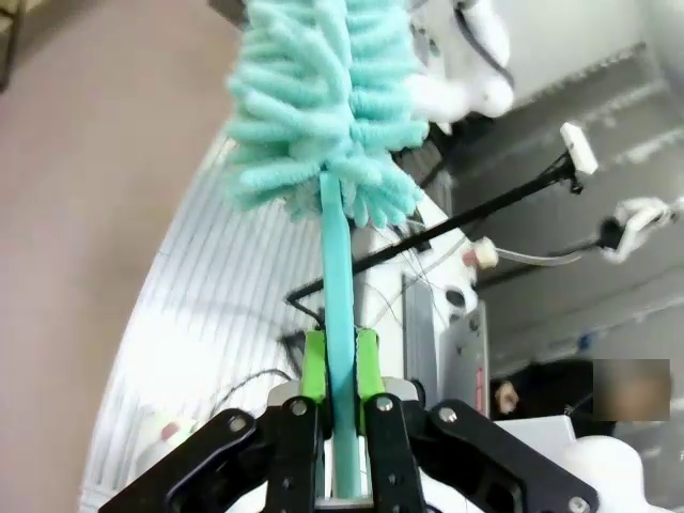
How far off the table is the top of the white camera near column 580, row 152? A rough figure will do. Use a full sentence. Measured up from the table, the highest point of the white camera near column 580, row 152 is at 71 centimetres.
